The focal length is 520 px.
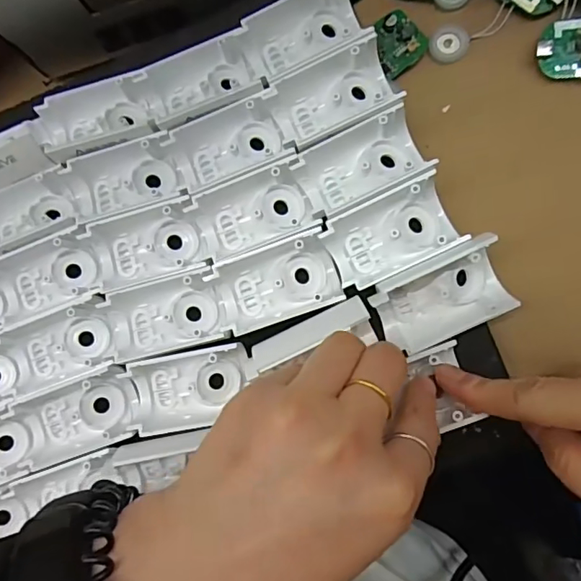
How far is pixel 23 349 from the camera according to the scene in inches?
10.18

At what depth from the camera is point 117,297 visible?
25.3 centimetres

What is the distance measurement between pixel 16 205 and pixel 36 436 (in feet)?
0.386

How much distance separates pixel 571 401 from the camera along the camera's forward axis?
18.6cm

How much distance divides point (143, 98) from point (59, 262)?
94 mm

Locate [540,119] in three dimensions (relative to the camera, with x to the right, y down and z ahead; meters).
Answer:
(0.126, -0.086, 0.265)

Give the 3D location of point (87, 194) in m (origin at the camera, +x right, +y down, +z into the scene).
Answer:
(-0.105, -0.050, 0.264)

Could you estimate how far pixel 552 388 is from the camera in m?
0.192

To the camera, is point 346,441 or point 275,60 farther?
point 275,60

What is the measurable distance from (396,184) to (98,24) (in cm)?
17.2

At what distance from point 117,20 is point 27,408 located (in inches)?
7.92

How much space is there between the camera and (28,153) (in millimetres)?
246

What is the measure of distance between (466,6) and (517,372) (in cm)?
18.9

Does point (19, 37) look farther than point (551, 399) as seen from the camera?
Yes

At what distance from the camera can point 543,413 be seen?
194mm

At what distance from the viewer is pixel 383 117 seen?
0.233m

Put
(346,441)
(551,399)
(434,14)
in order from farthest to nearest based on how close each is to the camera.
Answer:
1. (434,14)
2. (551,399)
3. (346,441)

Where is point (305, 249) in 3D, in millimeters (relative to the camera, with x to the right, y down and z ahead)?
(7, -20, 247)

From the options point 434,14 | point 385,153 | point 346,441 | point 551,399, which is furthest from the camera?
point 434,14

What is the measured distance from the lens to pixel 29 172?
0.831 feet

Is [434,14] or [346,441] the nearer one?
[346,441]

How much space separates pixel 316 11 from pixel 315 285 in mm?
132

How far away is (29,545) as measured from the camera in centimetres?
16.3
